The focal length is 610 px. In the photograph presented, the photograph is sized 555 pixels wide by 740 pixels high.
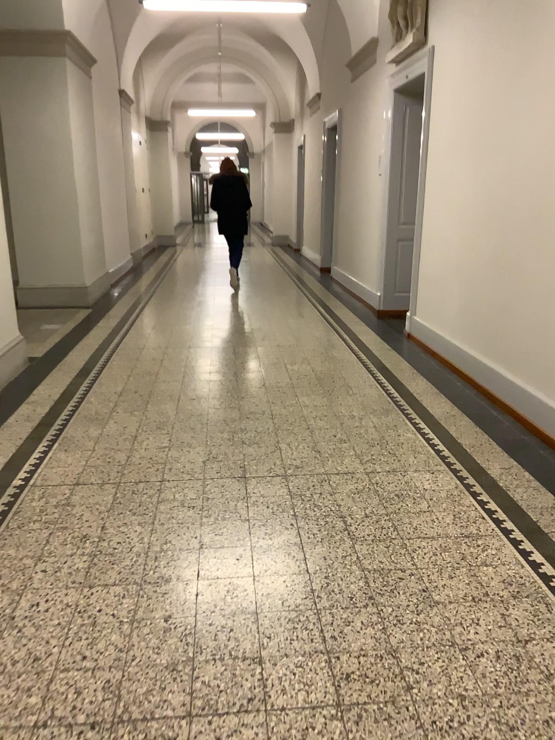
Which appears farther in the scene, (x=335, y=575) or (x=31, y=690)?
(x=335, y=575)

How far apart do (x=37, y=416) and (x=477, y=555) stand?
2.61 metres

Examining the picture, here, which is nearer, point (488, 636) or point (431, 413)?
point (488, 636)

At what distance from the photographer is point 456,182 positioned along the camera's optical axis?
4.59m

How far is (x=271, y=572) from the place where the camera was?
220cm

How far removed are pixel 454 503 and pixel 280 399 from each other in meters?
1.55

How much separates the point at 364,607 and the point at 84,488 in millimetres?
1434

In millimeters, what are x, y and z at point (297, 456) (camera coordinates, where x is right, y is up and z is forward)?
(111, -489, 3150)

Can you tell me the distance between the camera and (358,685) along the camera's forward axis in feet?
5.60

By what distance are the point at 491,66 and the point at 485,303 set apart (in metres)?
1.55

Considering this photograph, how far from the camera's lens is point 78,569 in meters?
2.21

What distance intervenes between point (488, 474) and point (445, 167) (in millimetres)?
2691

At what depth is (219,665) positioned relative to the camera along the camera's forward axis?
5.81 feet

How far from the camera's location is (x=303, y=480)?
2.90m

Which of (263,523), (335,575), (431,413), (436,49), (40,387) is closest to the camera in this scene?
(335,575)

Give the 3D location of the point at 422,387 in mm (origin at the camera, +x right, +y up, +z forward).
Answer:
(1000, -175, 4191)

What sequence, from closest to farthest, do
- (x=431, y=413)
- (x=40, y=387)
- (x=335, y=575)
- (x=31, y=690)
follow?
1. (x=31, y=690)
2. (x=335, y=575)
3. (x=431, y=413)
4. (x=40, y=387)

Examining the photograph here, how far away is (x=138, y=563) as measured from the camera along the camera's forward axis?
2248mm

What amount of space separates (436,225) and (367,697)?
3.88m

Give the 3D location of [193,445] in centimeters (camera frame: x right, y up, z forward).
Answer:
(-44, -45, 328)

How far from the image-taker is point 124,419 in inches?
142

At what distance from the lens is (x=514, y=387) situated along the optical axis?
3660 millimetres

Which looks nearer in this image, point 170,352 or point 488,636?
point 488,636
